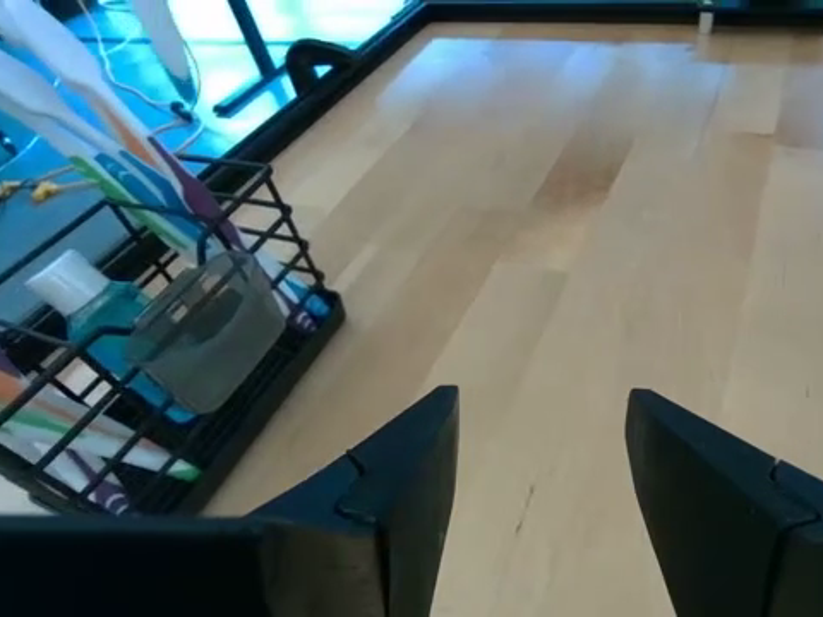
> is the white cap at column 67, row 283 left of the jaws
Yes.
> If the gripper moves 0.3 metres in the direction it points, is it still short of the white cap at column 67, row 283, or not?
No.
